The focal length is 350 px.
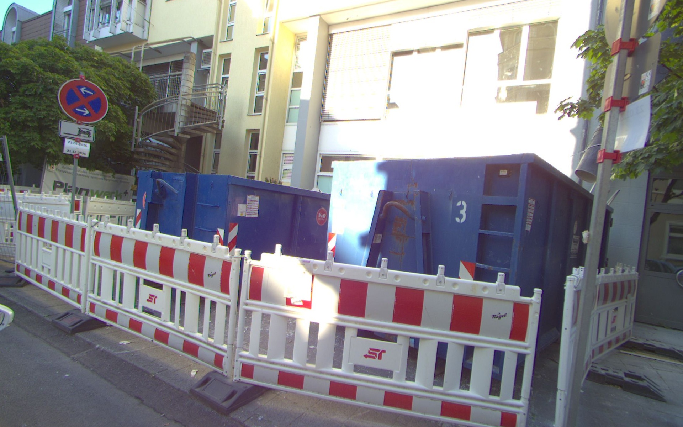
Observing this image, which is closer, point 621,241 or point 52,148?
point 621,241

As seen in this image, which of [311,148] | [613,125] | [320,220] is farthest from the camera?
[311,148]

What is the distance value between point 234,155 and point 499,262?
1143 cm

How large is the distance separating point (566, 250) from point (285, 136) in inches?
412

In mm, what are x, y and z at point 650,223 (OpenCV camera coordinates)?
(6371, 4, 7265)

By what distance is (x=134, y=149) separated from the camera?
10.2 meters

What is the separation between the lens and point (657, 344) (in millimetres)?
5265

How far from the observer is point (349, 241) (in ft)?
14.3

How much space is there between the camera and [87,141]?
17.2ft

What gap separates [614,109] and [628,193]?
7397 mm

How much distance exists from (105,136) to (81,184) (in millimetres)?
1795

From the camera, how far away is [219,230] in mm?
4441

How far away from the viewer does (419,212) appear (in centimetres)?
349

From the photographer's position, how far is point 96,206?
30.5ft

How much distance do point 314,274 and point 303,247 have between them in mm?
581

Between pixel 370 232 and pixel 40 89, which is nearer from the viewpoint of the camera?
pixel 370 232

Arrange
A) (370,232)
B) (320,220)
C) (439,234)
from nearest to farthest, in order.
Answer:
(439,234) < (370,232) < (320,220)

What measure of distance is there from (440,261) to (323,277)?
3.25 metres

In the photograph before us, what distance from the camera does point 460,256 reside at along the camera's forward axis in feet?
11.0

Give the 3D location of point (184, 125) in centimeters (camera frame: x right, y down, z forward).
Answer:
(-489, -290, 1085)

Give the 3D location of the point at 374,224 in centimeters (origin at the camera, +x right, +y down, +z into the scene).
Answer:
(34, 2, 387)

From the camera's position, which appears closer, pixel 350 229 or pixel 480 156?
pixel 350 229

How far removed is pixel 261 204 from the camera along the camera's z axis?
16.1ft
